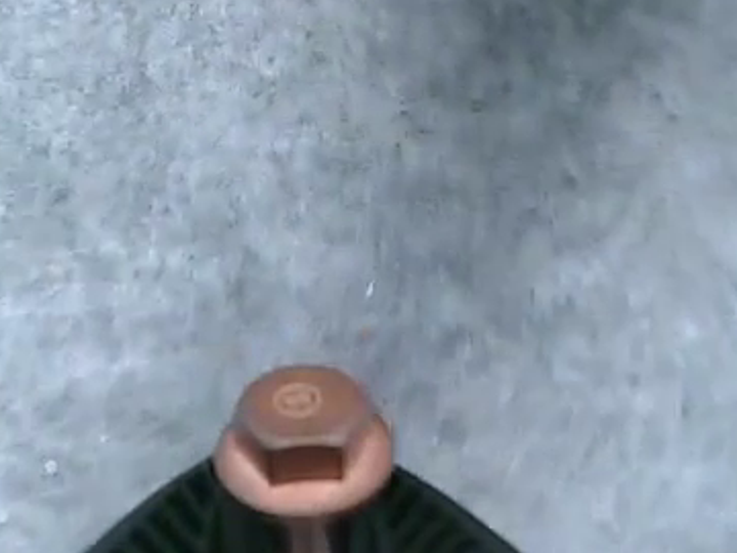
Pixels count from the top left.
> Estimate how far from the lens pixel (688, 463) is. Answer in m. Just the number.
0.261
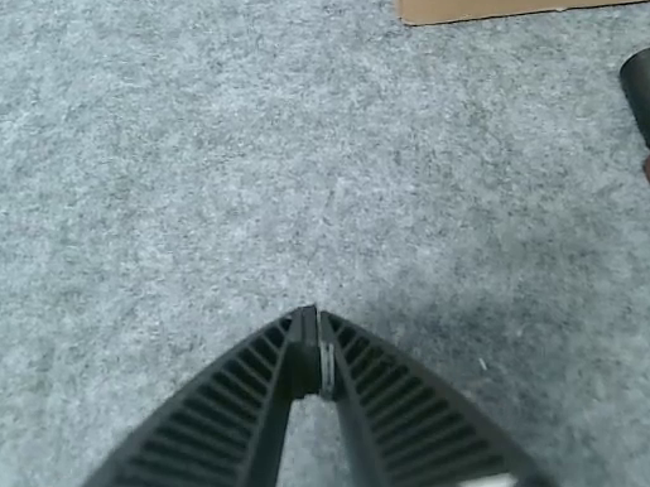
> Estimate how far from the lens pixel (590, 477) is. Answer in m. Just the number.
0.156
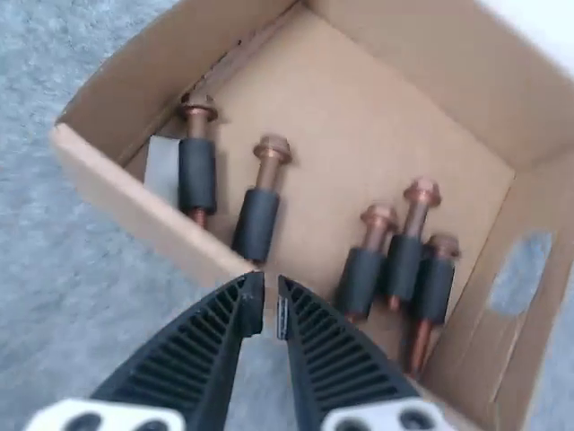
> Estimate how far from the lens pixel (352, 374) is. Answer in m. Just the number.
0.088
